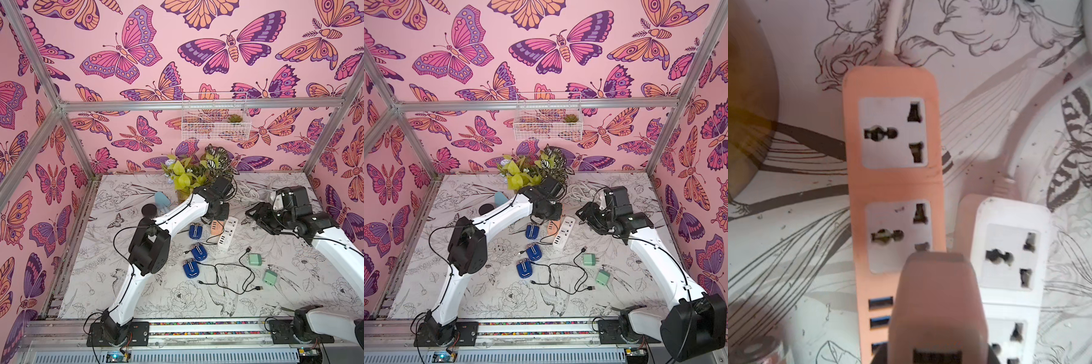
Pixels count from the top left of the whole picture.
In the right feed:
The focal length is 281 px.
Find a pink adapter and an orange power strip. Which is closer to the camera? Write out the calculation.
Pink adapter: at (936, 303), depth ≈ 7.7 cm
Orange power strip: at (893, 163), depth ≈ 14.3 cm
Comparison: 7.7 < 14.3
Closer to the camera: pink adapter
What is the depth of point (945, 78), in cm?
17.7
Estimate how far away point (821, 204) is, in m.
0.165
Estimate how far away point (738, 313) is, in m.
0.159
